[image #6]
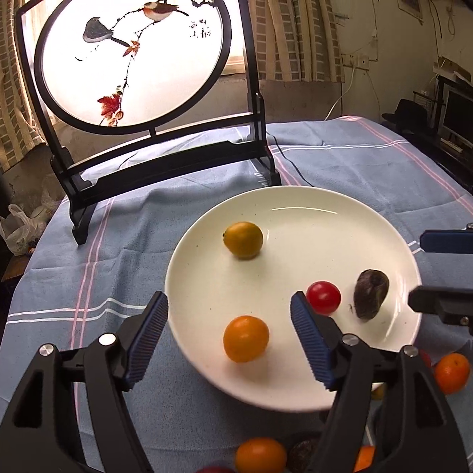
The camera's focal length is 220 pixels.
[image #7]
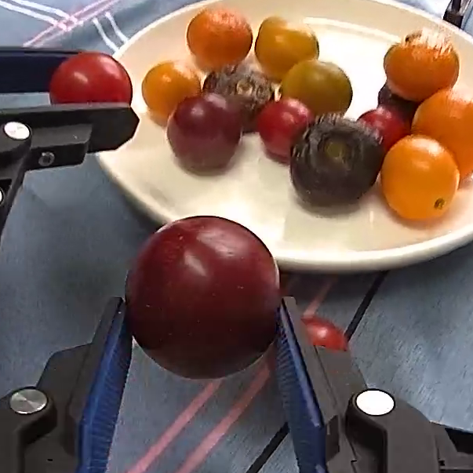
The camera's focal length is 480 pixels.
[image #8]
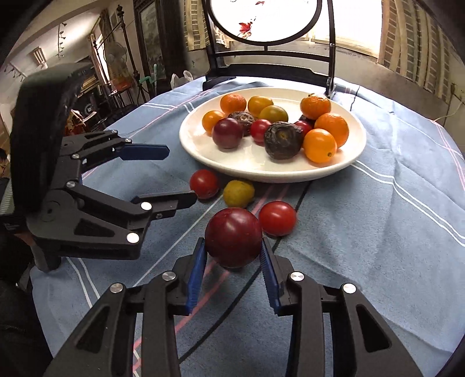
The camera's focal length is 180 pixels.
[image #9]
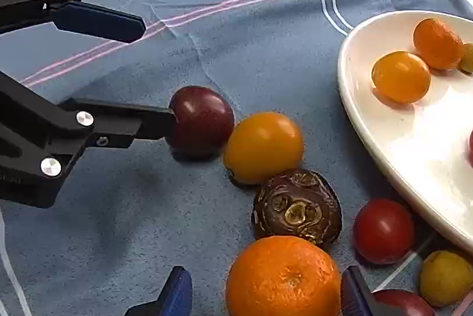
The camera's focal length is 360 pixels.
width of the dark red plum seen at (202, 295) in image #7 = 3.7 centimetres
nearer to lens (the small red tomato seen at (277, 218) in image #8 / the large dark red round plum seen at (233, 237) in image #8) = the large dark red round plum
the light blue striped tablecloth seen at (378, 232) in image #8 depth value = 12.5 centimetres
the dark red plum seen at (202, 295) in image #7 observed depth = 10.4 centimetres
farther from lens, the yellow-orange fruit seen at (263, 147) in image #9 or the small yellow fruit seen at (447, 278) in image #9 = the yellow-orange fruit
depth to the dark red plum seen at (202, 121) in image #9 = 17.7 centimetres
